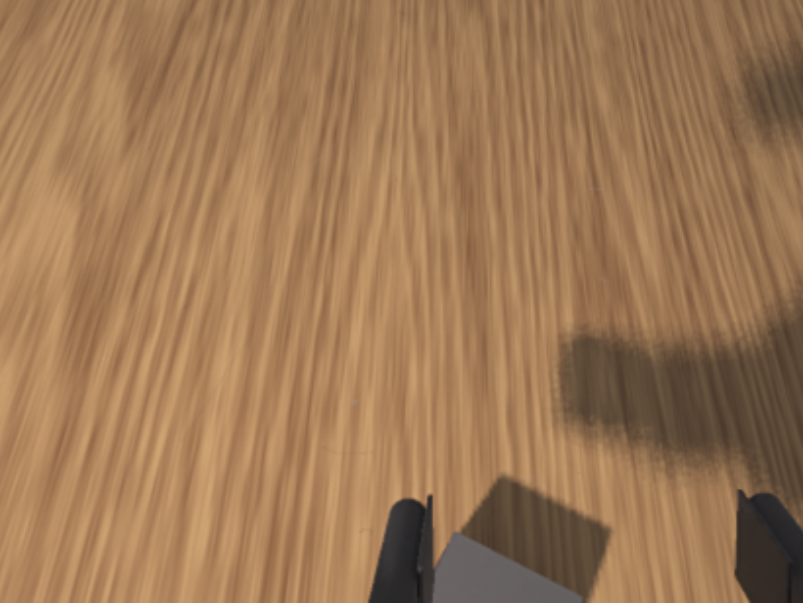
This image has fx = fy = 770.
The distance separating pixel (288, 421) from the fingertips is 16 cm.
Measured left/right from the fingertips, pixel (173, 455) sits 13 cm to the left.
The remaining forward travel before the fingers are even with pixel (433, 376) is 15 cm.
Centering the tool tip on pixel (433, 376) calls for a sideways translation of 4 cm to the left.
